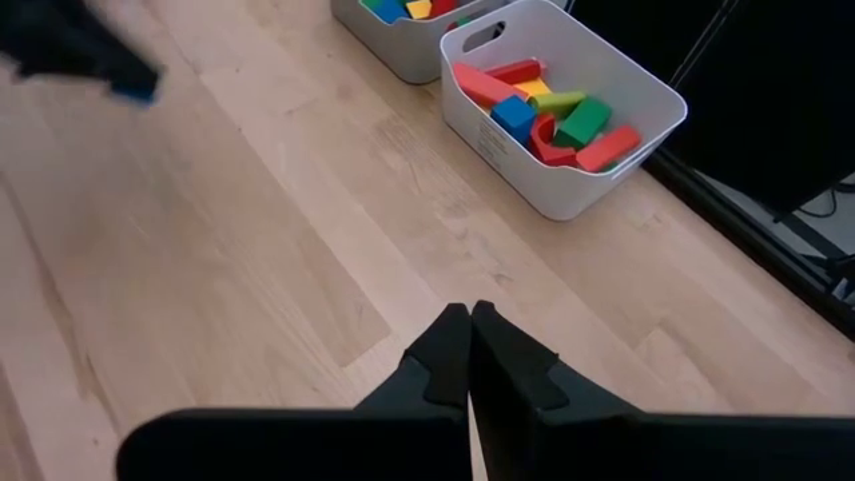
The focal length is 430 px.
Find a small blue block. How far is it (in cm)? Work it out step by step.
Pixel: (515, 115)
Opposite edges: (501, 103), (531, 129)
Size in the image = sqrt((531 - 501)^2 + (129 - 103)^2) = 40 px
True size: about 3.5 cm
Distance from the camera = focal length * true size / size in the image = 430 * 3.5 / 40 = 37.6 cm
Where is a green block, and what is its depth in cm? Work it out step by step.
Pixel: (585, 120)
Opposite edges: (569, 115), (594, 137)
Size in the image = sqrt((594 - 569)^2 + (137 - 115)^2) = 33 px
True size: about 3.2 cm
Distance from the camera = focal length * true size / size in the image = 430 * 3.2 / 33 = 41.7 cm
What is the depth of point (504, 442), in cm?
7.3
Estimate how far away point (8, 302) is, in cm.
32.9
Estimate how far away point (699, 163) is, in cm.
143.6
